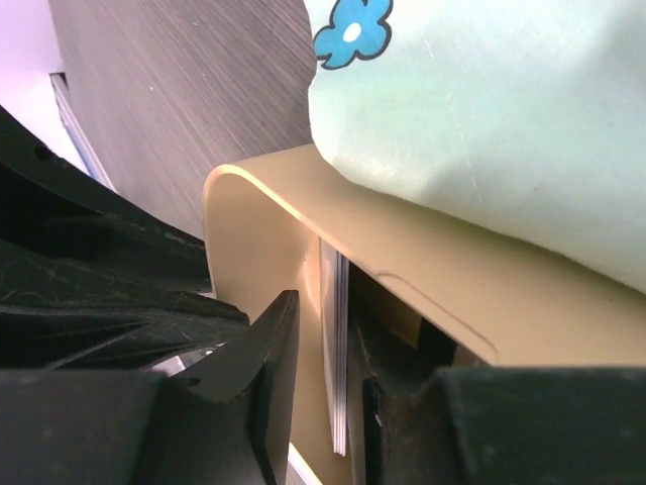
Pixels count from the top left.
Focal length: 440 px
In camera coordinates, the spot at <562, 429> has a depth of 3cm.
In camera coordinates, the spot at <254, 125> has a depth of 19cm.
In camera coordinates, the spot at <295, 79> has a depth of 15cm.
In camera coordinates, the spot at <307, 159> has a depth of 11cm.
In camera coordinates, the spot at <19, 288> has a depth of 11cm.
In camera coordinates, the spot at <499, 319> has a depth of 7cm.
